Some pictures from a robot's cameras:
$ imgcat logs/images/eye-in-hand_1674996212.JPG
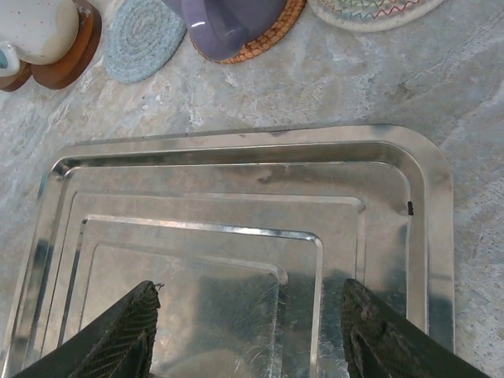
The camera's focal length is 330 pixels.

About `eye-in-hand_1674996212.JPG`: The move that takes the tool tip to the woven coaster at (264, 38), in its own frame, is 12 mm to the right, 62 mm up and 191 mm forward.
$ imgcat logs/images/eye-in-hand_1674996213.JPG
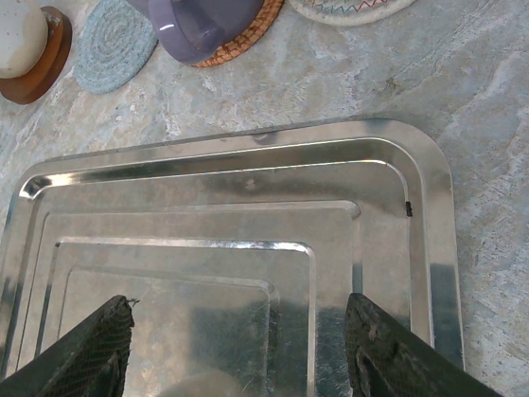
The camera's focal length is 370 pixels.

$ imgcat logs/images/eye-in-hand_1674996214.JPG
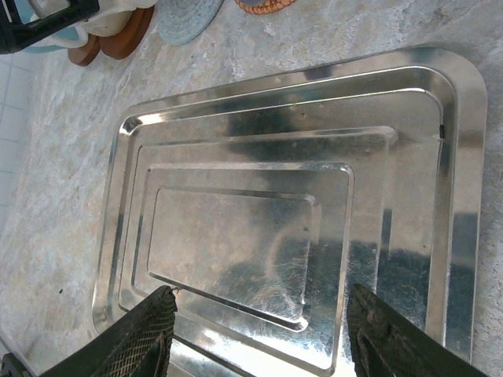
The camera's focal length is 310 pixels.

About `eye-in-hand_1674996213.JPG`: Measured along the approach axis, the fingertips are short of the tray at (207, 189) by 145 mm.
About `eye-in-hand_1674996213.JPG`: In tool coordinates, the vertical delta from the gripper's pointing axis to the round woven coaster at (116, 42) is 39 mm up.
